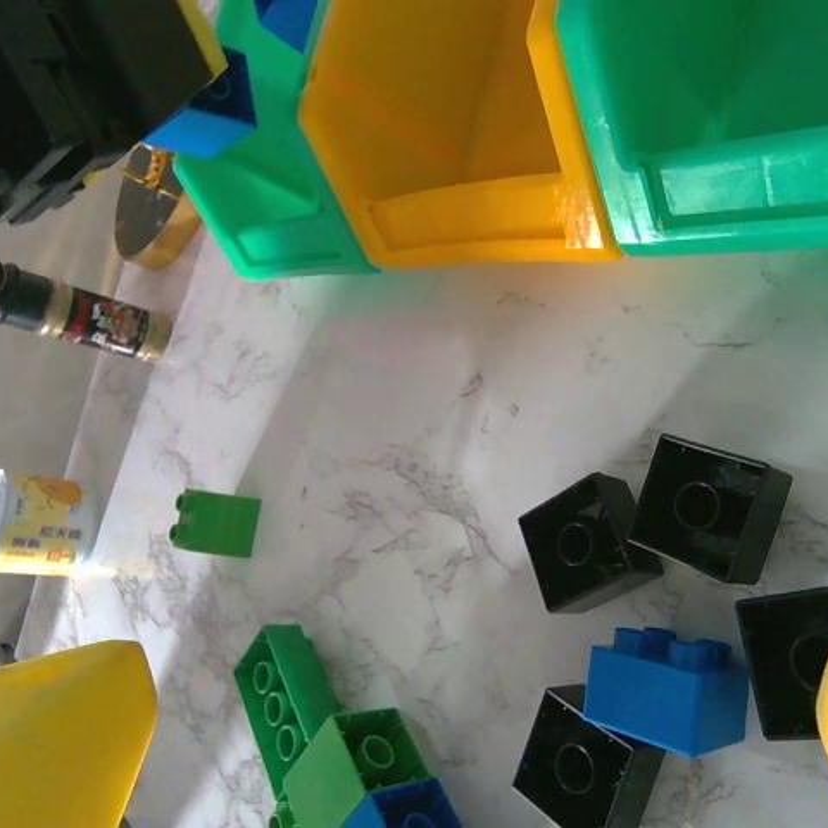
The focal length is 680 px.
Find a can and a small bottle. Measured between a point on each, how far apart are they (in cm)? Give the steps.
Can: pixel (37, 526), depth ≈ 47.9 cm
Small bottle: pixel (43, 306), depth ≈ 43.8 cm
Offset in the image plane ≈ 15.4 cm
Depth offset = 47.9 - 43.8 = 4.1 cm
Straight-line distance = √(offset in the image plane² + depth offset²) = √(15.4² + 4.1²) = 15.9 cm
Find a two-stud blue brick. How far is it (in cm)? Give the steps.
Location: (664, 690)
Opposite edges: (588, 673), (745, 708)
Span in the image = √((745 - 588)² + (708 - 673)²) = 161 px
Actual span ≈ 4.1 cm
Depth = focal length · actual span / span in the image = 680 · 4.1 / 161 = 17.3 cm
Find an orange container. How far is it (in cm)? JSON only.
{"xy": [439, 119], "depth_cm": 28.9}
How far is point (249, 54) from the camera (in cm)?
34.6
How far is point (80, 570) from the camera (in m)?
0.512
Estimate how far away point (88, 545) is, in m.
0.504
